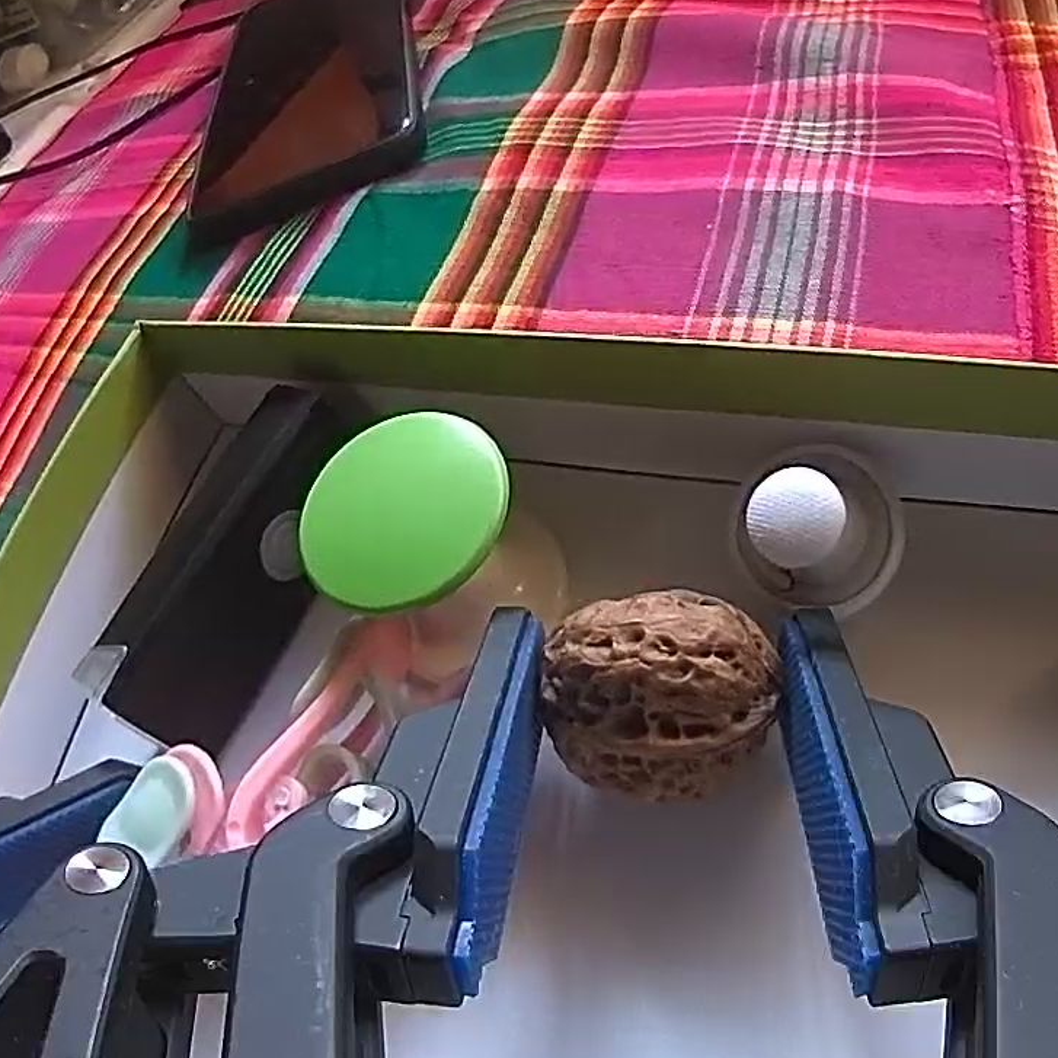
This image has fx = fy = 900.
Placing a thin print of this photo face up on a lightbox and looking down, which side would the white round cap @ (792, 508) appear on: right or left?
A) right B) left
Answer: A
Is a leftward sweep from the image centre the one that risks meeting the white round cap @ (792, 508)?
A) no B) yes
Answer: A
